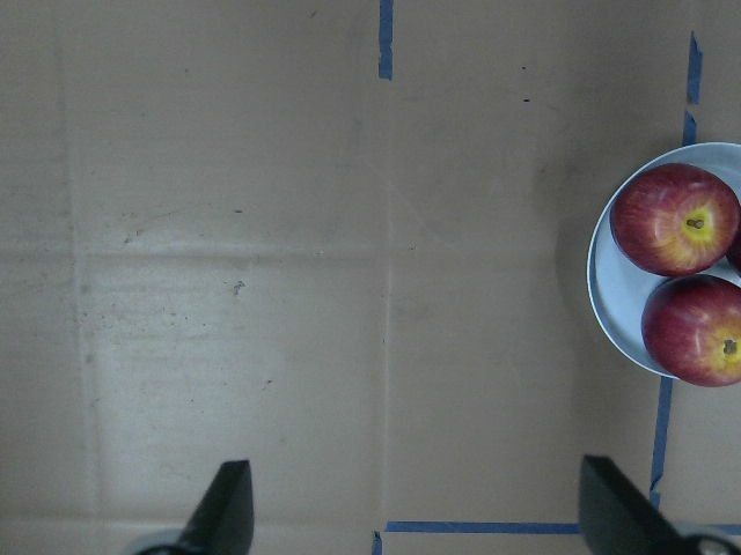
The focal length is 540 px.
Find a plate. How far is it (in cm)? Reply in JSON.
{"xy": [621, 288], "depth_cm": 42.1}
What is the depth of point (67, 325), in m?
0.439
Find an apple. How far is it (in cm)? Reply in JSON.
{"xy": [675, 216], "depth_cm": 35.4}
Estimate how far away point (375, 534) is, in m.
0.459
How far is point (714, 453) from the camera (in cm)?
44.6
